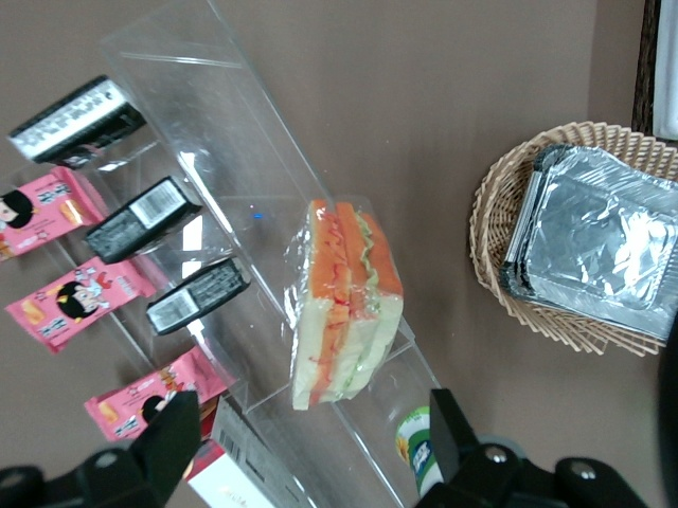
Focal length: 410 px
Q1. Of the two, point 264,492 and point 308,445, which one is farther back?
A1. point 308,445

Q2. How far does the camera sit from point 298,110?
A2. 42 cm

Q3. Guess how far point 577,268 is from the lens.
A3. 44 cm

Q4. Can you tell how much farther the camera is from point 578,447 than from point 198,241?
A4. 13 cm

